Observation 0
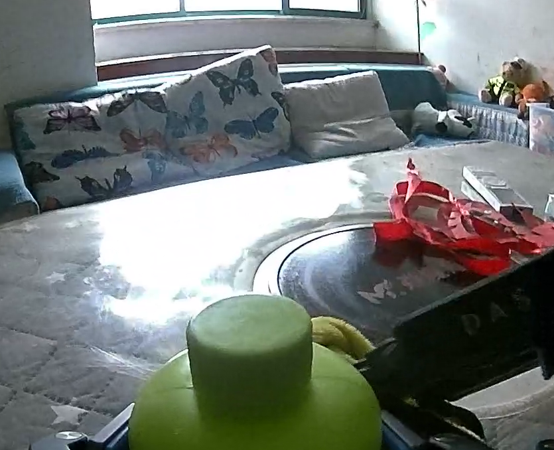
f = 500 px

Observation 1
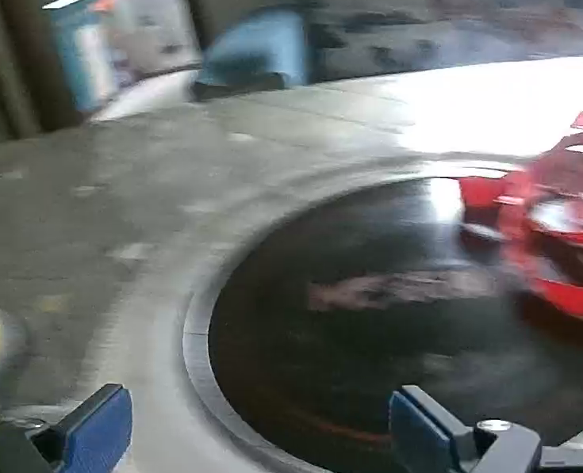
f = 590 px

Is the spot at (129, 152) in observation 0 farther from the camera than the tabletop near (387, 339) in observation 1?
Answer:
Yes
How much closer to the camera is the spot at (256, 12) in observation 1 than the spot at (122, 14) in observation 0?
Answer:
0.74 metres
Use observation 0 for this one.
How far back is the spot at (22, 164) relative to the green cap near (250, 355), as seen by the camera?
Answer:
Approximately 1.45 metres
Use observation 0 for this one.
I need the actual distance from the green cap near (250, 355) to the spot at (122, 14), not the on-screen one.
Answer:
Approximately 2.81 metres
